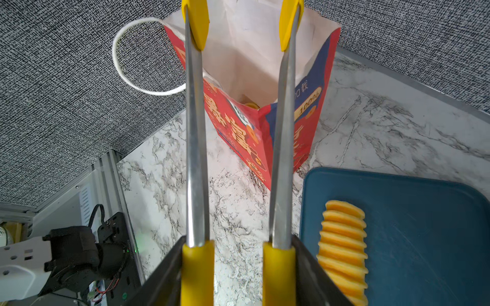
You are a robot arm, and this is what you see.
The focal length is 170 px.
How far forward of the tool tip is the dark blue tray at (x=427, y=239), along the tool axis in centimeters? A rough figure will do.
12 centimeters

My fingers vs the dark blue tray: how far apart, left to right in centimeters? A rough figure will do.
29 centimeters right

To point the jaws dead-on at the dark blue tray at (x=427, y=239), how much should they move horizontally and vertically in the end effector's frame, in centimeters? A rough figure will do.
29 centimeters right, 15 centimeters down

